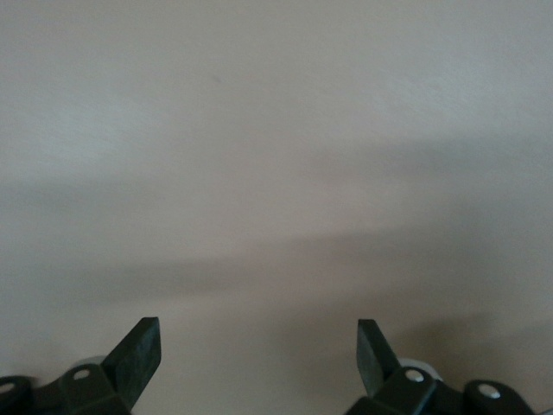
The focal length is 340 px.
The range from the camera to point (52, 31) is 267 mm.
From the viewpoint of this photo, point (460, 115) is 297 mm away.
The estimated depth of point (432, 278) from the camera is 330 mm.
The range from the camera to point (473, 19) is 280 mm.
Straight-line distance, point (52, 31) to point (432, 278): 400 mm.
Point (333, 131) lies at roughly 295 mm from the camera.
